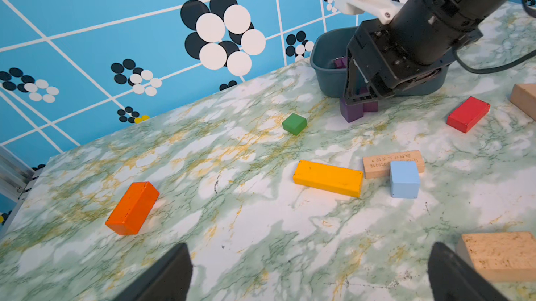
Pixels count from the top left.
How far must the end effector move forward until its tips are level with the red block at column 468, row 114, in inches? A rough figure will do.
around 10 in
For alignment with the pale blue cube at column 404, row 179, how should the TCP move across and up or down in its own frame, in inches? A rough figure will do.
right by 5 in, down by 4 in
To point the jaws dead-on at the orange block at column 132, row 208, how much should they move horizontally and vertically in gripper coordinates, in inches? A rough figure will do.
left by 9 in, down by 6 in
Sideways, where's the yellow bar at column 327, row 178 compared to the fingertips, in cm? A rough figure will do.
right by 3 cm
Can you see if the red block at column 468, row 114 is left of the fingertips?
no
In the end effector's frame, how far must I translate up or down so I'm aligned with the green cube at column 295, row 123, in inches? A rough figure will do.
down by 4 in
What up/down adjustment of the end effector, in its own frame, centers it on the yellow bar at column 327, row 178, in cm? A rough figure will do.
down by 12 cm
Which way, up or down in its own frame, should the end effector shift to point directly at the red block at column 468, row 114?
down
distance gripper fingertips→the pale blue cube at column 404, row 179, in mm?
around 224 mm
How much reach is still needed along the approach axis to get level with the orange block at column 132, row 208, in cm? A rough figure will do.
around 18 cm
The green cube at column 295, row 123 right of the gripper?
no
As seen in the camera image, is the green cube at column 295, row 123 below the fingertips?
no
